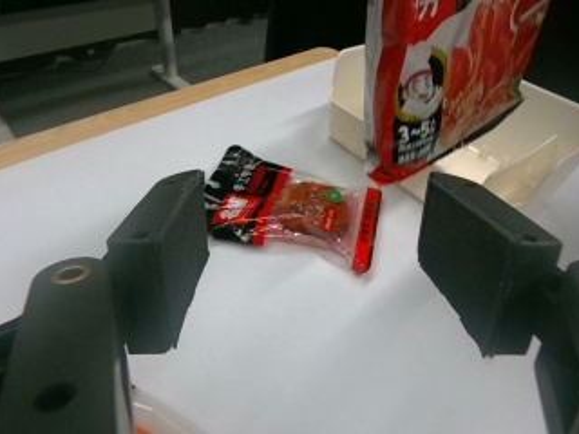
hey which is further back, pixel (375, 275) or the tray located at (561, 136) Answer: tray located at (561, 136)
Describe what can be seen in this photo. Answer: A small red and black packet with a clear window lies on a white tabletop, with dark gripper fingers on either side. Behind it are a taller red package with a cartoon chef on it and a cream-coloured tray. The table has a wood-coloured edge, and the floor beyond it is dark.
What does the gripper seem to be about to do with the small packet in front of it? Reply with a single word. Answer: Grasping
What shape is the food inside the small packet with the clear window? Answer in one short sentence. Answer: It looks roughly round.
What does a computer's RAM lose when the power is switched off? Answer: The data stored in it
